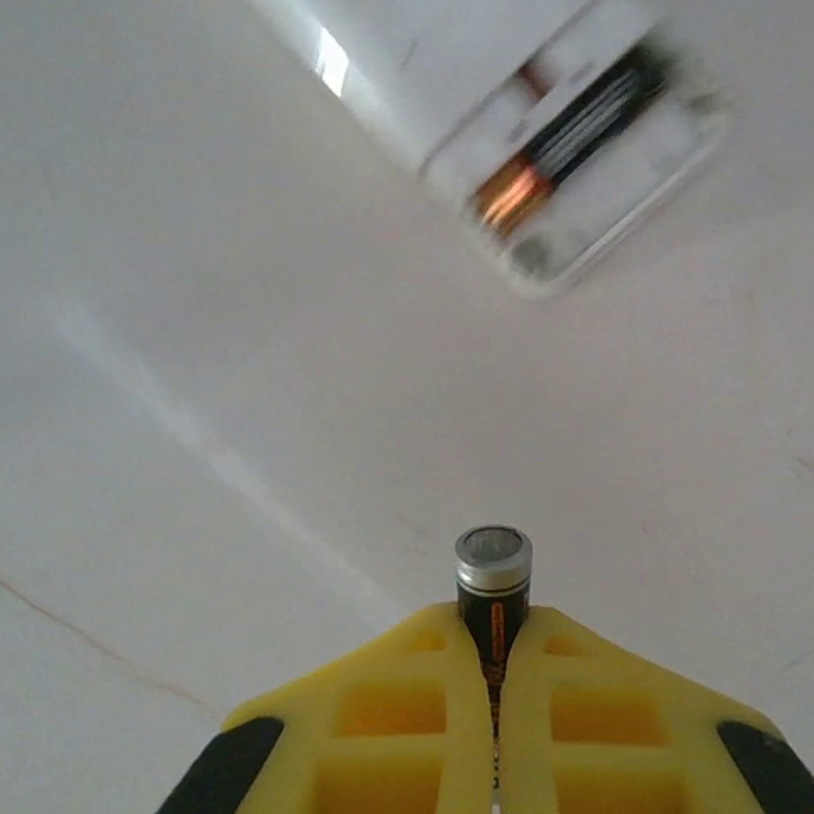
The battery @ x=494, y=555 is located 2.2 cm from the end effector's fingertips.
